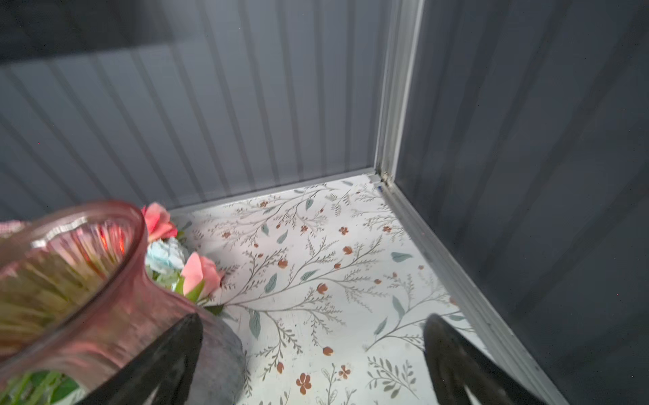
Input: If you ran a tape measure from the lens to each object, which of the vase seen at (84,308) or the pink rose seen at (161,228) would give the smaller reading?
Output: The vase
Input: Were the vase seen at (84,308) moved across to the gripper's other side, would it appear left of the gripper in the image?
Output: No
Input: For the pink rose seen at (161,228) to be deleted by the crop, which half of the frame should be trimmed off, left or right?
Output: Left
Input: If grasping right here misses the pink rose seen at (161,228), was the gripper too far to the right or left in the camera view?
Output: Right
